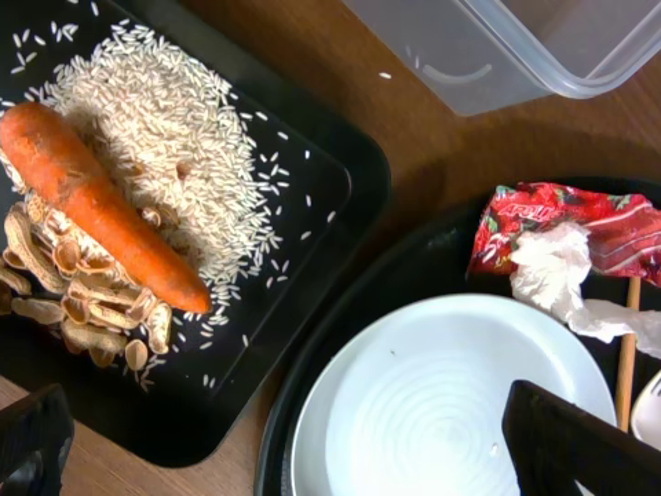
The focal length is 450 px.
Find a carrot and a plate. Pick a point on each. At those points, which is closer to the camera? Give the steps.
Carrot: at (98, 207), depth ≈ 20.8 cm
Plate: at (455, 400), depth ≈ 26.4 cm
Compare the depths: 20.8 < 26.4
Closer: carrot
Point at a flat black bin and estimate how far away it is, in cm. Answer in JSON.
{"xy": [291, 207], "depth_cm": 24.7}
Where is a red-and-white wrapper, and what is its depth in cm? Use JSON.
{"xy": [621, 237], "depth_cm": 25.5}
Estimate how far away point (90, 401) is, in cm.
23.0
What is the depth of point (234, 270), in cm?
24.7
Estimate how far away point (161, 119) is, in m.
0.231
